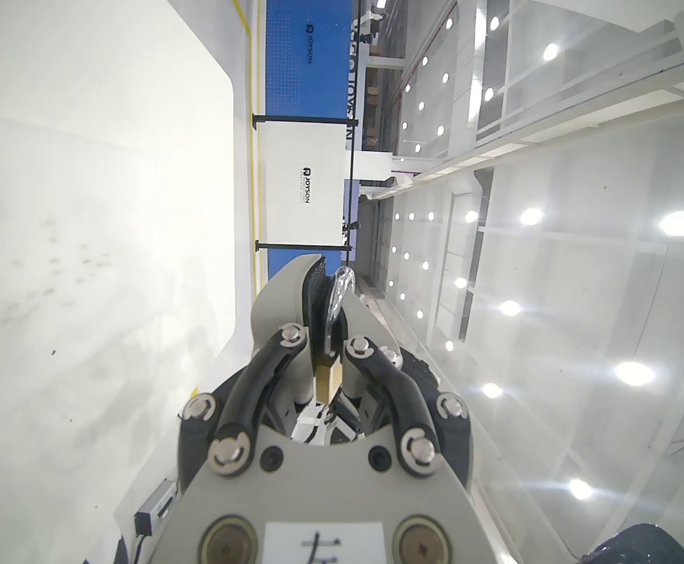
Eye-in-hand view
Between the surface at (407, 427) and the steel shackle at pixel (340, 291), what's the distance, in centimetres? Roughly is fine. 7 cm
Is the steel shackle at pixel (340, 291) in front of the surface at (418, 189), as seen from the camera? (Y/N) Y
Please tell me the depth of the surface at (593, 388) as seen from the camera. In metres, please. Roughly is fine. 3.27 m
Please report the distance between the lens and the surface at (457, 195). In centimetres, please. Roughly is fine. 572 cm
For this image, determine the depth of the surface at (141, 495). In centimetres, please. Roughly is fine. 122 cm
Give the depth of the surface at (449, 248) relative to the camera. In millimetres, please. 6004 mm
